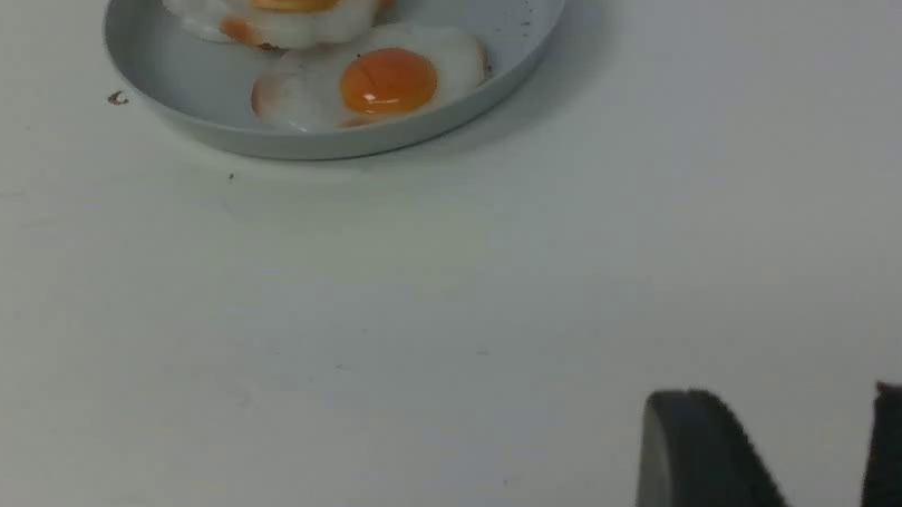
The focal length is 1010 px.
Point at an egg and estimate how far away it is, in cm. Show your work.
Position in the image: (369, 80)
Edges: (253, 108), (480, 47)
Span in pixels = √((480 − 253)² + (108 − 47)²) = 235 px
True span ≈ 9.1 cm
Depth = focal length × true span / span in pixels = 1010 × 9.1 / 235 = 39.1 cm
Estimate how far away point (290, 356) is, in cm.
30.5
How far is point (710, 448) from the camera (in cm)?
9.6
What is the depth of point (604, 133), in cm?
36.4
